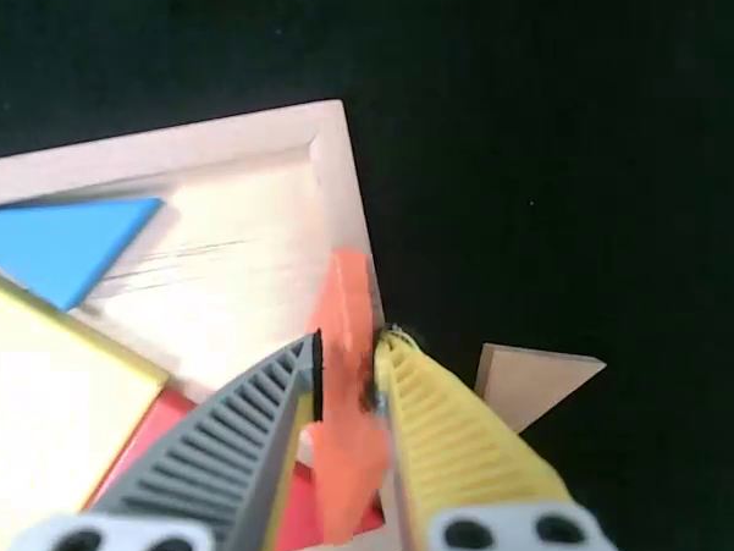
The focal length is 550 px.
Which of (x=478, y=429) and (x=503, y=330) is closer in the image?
(x=478, y=429)

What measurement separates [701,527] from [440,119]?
147 millimetres

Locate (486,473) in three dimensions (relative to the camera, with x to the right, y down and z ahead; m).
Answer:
(0.019, 0.031, 0.089)

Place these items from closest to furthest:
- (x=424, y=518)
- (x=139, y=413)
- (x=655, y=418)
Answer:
(x=424, y=518) < (x=139, y=413) < (x=655, y=418)

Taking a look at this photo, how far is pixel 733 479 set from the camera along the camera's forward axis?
0.570 ft

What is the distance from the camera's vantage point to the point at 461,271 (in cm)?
14.8

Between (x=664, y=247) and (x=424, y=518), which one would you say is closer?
(x=424, y=518)

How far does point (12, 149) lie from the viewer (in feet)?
0.412

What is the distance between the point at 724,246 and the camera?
0.161m

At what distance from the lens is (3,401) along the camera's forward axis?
13.0cm

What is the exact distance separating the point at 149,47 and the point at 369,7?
5.3 centimetres

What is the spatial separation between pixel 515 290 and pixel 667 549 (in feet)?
0.314

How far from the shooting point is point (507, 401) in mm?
150

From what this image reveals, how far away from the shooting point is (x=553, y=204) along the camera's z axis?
150mm

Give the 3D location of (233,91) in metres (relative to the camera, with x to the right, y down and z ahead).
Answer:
(-0.032, -0.044, 0.132)

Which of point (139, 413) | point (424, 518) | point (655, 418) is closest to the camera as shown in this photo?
point (424, 518)

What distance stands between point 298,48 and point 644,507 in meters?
0.163

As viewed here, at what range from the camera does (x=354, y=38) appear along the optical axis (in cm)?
13.5

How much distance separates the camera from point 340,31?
134 millimetres

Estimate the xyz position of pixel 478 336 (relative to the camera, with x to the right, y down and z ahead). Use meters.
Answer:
(0.030, 0.017, 0.152)

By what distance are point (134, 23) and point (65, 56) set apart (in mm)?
18

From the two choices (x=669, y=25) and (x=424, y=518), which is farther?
(x=669, y=25)

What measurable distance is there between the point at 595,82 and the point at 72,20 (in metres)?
0.129
